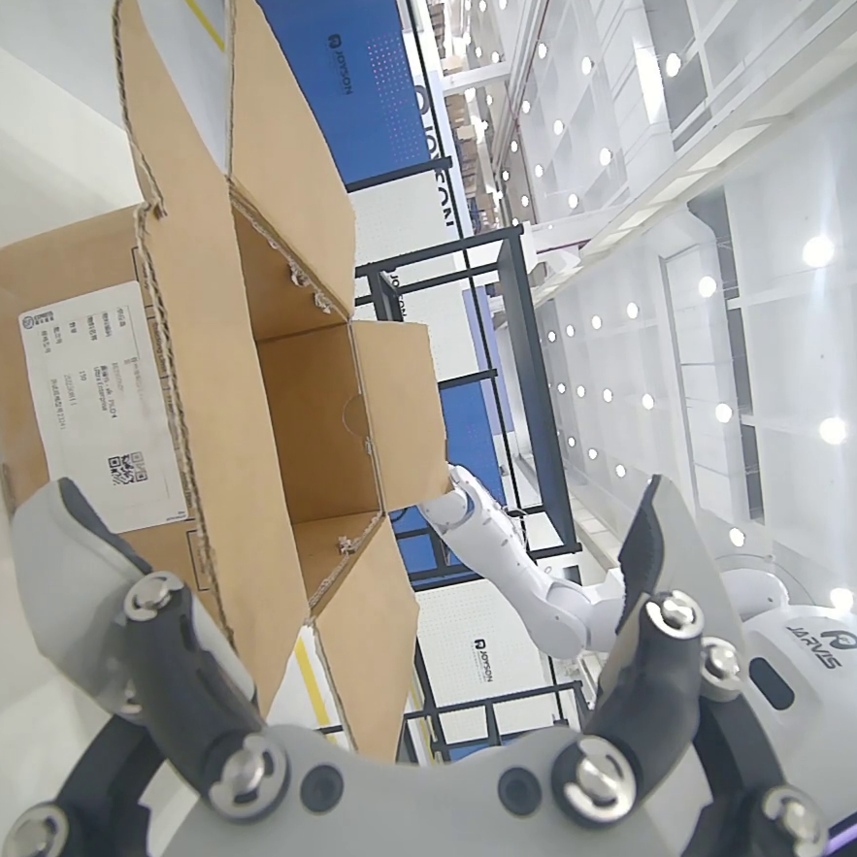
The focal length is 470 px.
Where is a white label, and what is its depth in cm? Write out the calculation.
Pixel: (92, 406)
Edges: (75, 297), (127, 531)
Apparent size = √((127 − 75)² + (531 − 297)²) = 240 px
Real size ≈ 12.8 cm
Depth = focal length × real size / apparent size = 470 × 12.8 / 240 = 25.1 cm
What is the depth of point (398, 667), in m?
0.37
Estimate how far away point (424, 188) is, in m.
3.02
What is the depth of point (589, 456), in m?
7.14
